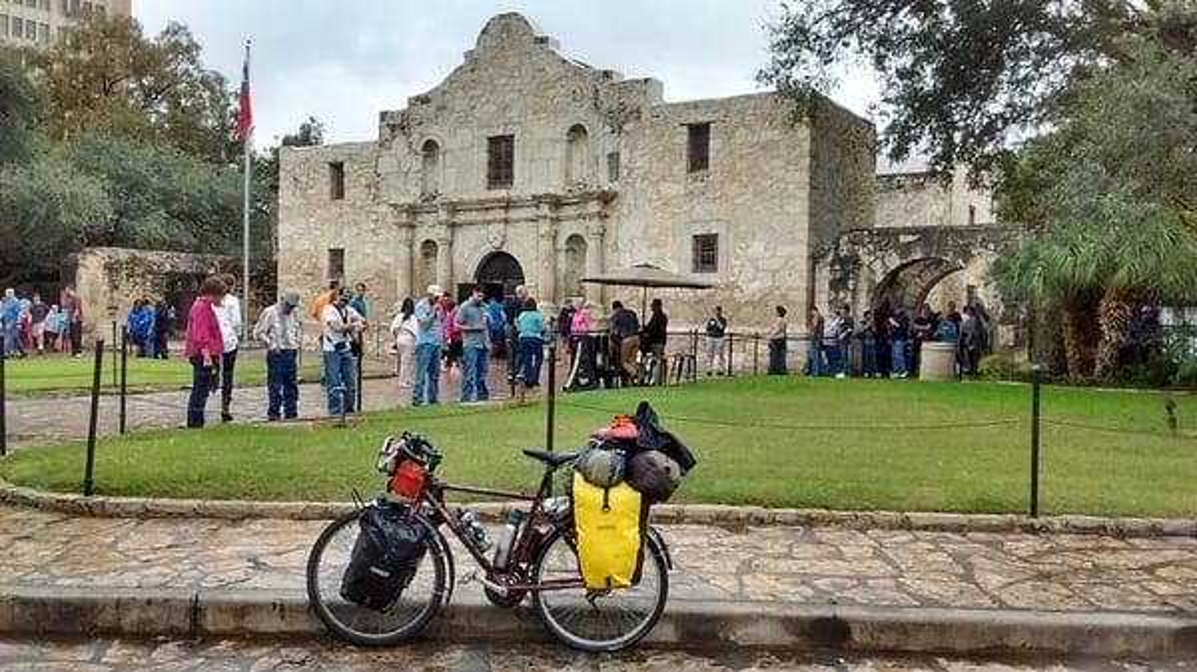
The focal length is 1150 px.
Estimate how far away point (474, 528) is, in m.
5.469
